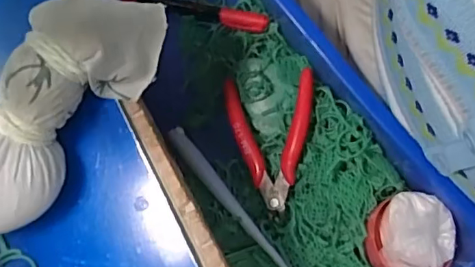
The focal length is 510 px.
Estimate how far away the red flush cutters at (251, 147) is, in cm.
41.1
